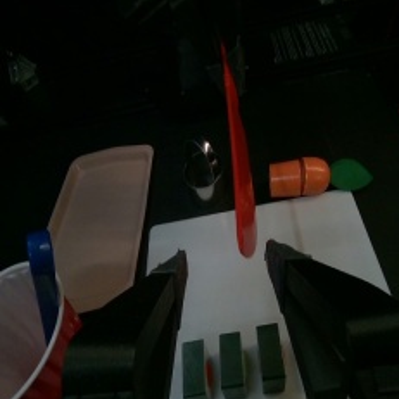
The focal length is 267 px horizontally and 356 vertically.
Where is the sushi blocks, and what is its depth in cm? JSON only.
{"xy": [221, 363], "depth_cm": 22.6}
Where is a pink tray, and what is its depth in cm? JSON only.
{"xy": [97, 208], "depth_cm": 39.2}
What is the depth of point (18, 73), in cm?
63.6
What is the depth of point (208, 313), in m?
0.288
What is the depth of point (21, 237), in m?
0.390
